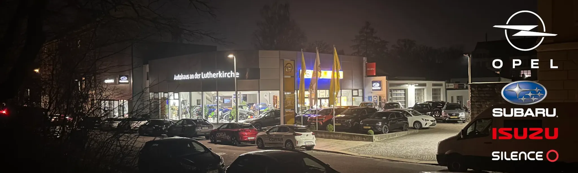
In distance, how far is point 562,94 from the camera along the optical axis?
12227 mm

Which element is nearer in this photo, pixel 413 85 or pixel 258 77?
pixel 258 77

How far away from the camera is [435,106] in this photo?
3794 cm

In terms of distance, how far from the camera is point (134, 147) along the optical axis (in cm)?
941

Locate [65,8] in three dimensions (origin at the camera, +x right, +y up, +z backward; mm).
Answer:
(-3723, 1308, -6730)

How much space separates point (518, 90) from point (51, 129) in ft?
36.8

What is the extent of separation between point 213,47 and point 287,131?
137 ft

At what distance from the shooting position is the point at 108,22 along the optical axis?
6.84 m

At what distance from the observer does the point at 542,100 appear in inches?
471

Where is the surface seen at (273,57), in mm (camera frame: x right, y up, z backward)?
(-1426, 2685, -36812)

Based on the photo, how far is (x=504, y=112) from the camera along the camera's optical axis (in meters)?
10.5

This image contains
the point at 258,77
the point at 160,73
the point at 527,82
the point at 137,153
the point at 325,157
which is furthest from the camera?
the point at 160,73

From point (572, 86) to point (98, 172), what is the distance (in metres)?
12.8

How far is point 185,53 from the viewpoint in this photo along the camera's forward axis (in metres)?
55.8

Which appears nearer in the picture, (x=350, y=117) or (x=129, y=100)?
(x=129, y=100)

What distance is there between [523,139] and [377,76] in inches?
1454

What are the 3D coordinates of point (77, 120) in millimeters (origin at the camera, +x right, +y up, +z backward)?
(-3577, -581, -6848)

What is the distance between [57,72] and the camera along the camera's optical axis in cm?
697

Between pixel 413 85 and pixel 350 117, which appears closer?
pixel 350 117

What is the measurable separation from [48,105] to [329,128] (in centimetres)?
1964

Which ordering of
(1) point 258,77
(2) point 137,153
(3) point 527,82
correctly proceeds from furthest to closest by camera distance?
(1) point 258,77 > (3) point 527,82 > (2) point 137,153

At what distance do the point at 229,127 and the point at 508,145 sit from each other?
51.7ft

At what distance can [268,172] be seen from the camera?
8492 millimetres
